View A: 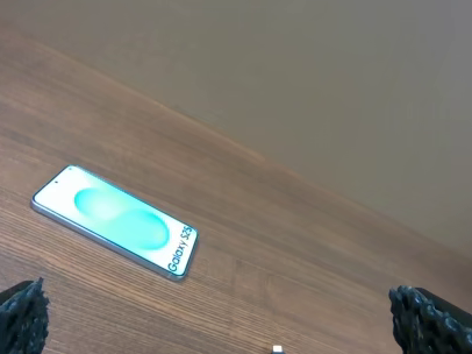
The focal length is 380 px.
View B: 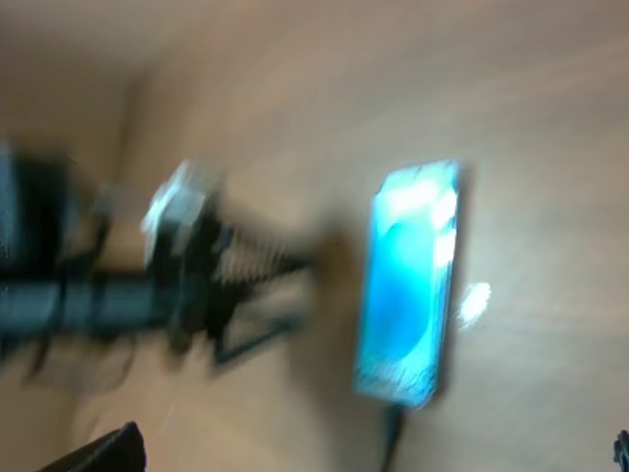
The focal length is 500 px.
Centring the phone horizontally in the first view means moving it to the right.
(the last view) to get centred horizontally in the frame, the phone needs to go left.
